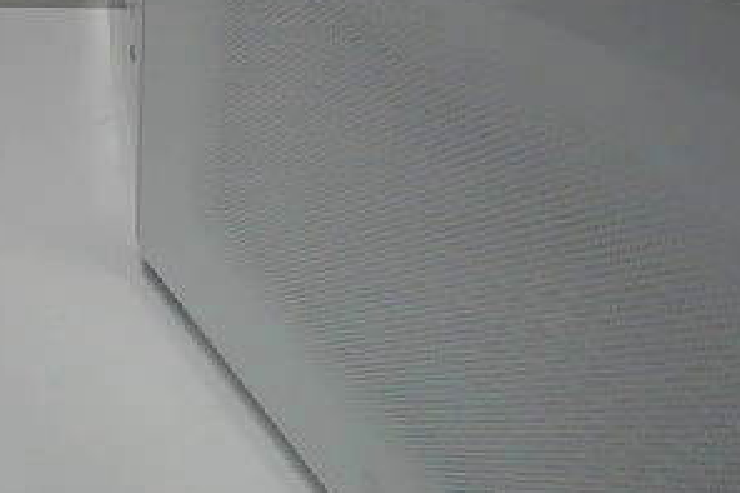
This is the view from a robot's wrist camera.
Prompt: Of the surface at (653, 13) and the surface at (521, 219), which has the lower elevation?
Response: It's the surface at (521, 219).

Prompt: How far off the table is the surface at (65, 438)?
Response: It's 0.0cm up.

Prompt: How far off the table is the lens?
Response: The camera is at 36.9cm.

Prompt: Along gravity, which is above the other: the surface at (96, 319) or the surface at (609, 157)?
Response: The surface at (609, 157) is higher.

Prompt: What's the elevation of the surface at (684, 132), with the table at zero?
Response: Its height is 22.3cm.

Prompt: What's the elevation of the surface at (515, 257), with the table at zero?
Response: Its height is 16.5cm.

